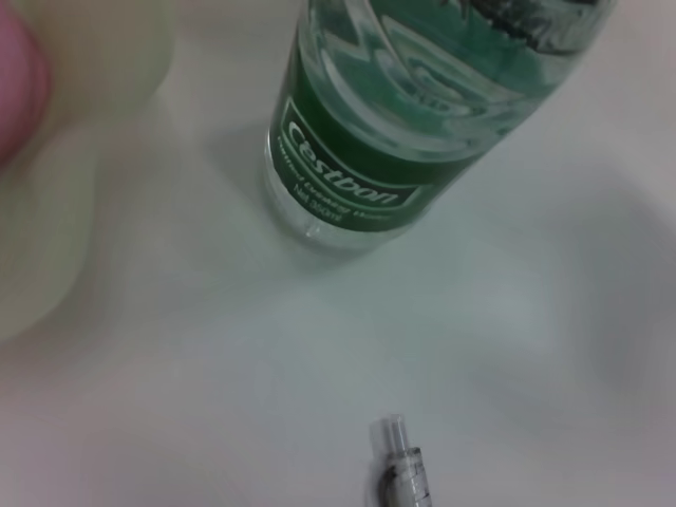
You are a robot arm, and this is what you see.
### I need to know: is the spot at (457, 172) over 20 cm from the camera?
nope

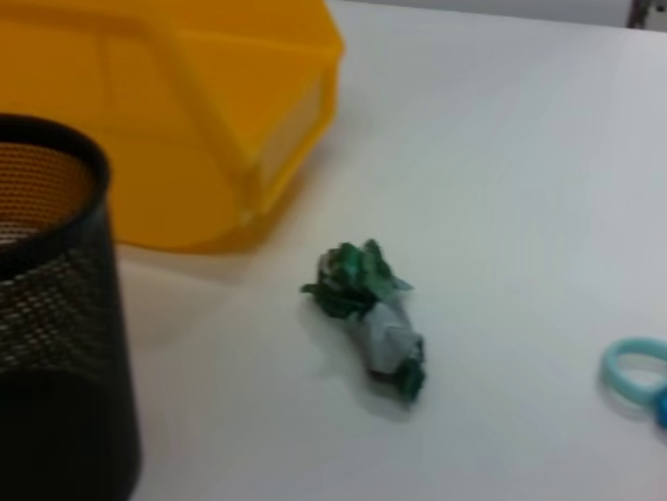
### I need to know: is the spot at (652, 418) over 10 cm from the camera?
yep

